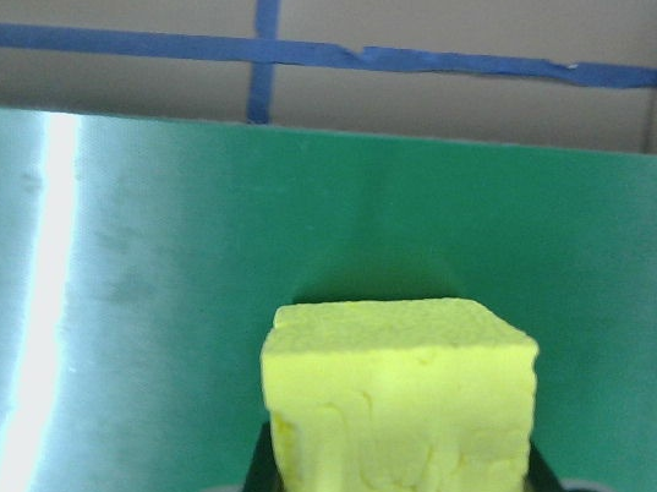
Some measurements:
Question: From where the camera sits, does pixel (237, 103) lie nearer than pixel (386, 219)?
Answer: nope

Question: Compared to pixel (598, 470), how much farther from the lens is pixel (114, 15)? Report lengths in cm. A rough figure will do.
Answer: roughly 5 cm

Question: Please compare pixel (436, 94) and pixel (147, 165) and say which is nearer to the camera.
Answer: pixel (147, 165)

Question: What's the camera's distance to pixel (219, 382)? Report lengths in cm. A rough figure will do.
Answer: roughly 18 cm

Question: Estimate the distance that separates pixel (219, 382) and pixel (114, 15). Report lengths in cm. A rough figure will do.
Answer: roughly 16 cm

